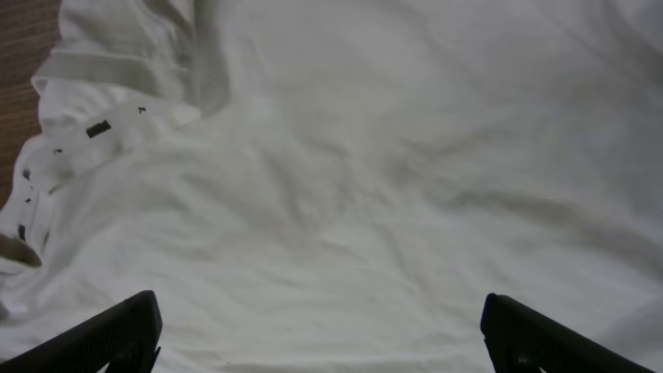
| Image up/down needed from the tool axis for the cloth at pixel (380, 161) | Up. |
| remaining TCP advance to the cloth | 8.0 cm. |
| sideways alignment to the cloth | Right: 2.5 cm. |
